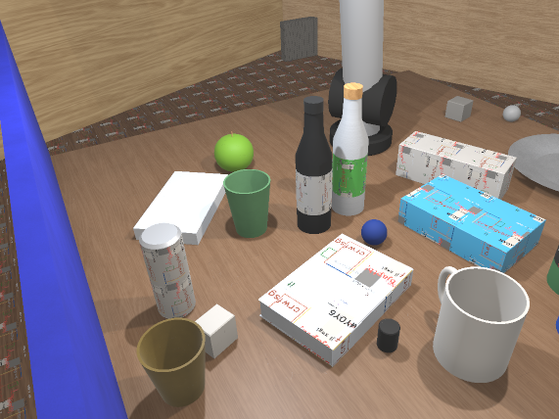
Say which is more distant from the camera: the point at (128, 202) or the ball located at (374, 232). the point at (128, 202)
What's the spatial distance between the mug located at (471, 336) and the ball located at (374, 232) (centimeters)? approx. 25.9 cm
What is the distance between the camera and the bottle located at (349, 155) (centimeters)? approx. 77.2 cm
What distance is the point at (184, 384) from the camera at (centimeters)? approx. 51.8 cm
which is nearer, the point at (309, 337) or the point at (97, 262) the point at (309, 337)
